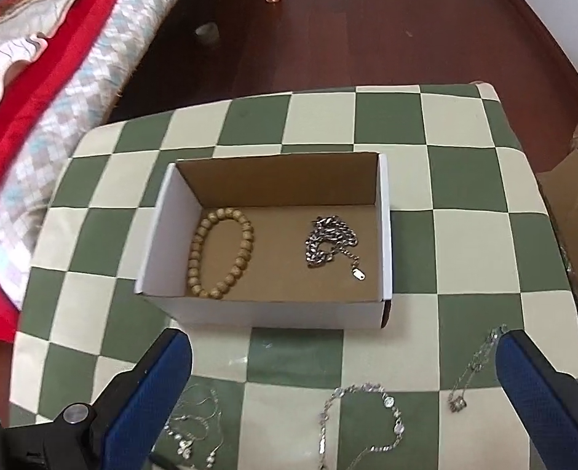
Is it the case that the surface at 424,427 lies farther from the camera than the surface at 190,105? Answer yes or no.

No

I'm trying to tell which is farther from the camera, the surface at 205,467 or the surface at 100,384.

The more distant is the surface at 100,384.

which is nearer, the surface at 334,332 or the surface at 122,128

The surface at 334,332.

